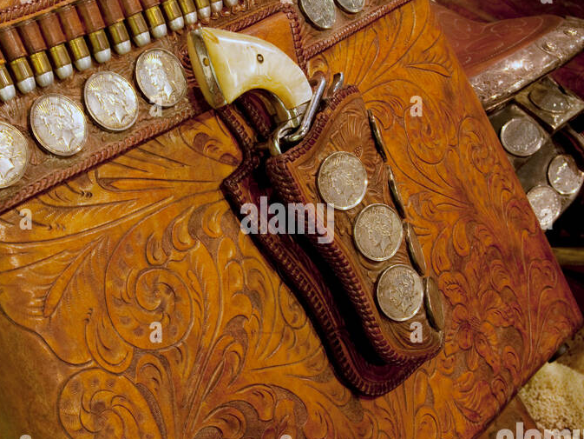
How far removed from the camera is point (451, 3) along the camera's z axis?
1.40 m

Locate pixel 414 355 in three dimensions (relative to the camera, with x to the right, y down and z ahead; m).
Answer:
(0.11, 0.12, 0.61)

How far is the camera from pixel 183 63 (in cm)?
58

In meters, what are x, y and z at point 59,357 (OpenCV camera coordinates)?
(-0.17, 0.10, 0.50)

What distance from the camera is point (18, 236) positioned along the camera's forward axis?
0.50 meters

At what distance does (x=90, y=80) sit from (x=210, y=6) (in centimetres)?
13

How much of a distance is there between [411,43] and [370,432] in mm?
391

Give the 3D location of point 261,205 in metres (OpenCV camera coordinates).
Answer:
(-0.03, -0.01, 0.59)

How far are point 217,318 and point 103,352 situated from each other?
96 millimetres

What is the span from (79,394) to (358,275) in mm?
242

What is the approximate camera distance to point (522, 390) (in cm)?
126

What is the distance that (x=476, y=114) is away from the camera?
0.79 metres

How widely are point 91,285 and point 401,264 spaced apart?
0.27m

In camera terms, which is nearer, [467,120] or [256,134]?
[256,134]

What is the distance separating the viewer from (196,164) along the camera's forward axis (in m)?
0.58

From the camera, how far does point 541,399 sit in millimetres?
1247

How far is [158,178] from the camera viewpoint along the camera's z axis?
561 mm

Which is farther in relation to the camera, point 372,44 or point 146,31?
point 372,44

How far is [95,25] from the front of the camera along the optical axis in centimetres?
53

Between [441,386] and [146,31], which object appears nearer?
[146,31]

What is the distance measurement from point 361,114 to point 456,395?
0.97 feet
